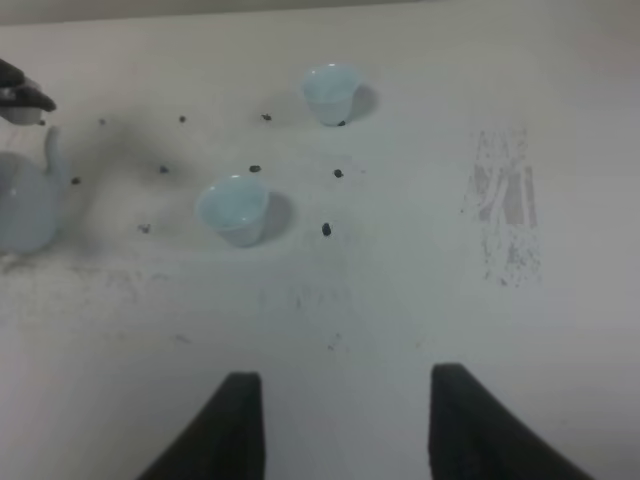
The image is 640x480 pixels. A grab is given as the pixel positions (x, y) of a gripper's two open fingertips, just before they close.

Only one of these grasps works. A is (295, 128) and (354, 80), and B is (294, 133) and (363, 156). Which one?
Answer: A

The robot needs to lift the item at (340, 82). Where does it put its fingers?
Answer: [[292, 113], [375, 99]]

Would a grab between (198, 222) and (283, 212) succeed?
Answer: Yes

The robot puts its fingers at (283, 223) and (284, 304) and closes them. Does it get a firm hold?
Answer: No

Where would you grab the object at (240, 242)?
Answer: [[193, 241], [286, 208]]

